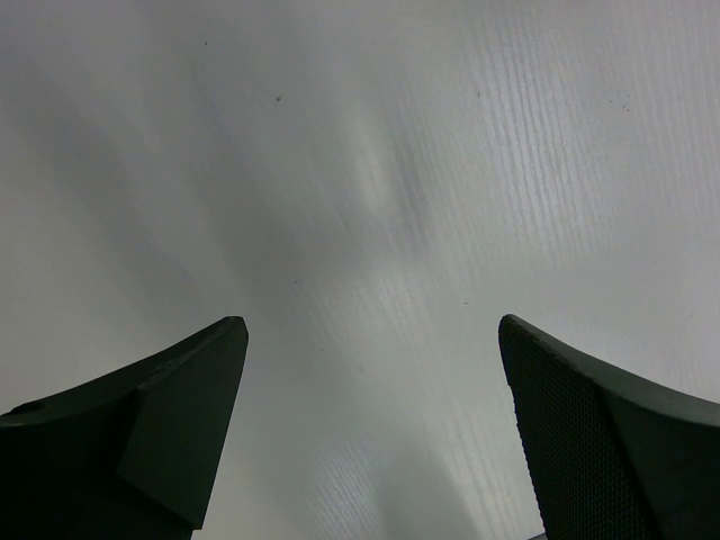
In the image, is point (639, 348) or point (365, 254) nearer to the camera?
point (365, 254)

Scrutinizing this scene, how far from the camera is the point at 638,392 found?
0.271 ft

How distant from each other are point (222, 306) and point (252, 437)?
0.076 metres

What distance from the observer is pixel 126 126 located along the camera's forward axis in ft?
0.582

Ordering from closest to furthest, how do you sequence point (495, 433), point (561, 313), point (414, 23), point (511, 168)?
point (414, 23) < point (511, 168) < point (561, 313) < point (495, 433)

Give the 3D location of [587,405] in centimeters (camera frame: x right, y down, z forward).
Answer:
(4.4, 2.7, 8.7)

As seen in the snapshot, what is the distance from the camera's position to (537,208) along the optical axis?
21.0cm

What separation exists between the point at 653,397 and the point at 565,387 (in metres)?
0.020

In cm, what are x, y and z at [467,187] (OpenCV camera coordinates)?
(4.7, -3.9, 20.3)

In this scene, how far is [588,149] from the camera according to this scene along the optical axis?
20.4cm

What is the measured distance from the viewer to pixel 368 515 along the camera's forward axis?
259 mm

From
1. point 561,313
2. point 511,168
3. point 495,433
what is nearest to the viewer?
point 511,168

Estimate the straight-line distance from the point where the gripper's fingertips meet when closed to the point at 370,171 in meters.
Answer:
0.078

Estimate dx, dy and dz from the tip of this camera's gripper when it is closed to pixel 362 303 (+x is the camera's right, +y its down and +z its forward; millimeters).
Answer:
(-2, -3, 66)

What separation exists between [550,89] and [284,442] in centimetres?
21.8

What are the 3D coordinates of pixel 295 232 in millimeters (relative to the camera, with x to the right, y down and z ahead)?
(-32, -17, 200)

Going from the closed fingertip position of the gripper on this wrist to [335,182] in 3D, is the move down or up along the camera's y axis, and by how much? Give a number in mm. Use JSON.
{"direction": "up", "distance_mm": 58}

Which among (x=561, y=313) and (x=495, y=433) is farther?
(x=495, y=433)

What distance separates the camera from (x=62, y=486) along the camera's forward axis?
0.064 meters

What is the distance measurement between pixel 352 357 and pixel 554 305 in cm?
10.8

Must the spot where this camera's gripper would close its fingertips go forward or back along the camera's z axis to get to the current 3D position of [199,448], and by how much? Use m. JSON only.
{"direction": "back", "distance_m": 0.038}

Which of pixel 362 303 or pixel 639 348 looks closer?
pixel 362 303

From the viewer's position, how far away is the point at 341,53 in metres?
0.178

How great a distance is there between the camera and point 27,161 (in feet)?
0.581

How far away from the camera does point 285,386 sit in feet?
0.735

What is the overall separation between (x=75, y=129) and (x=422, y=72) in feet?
0.472

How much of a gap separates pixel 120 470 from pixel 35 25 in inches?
6.81
